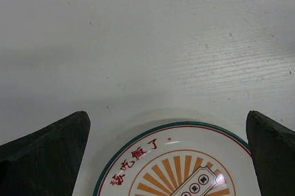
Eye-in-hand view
To line up with the orange sunburst plate seen at <181, 192>, the gripper must shift right.
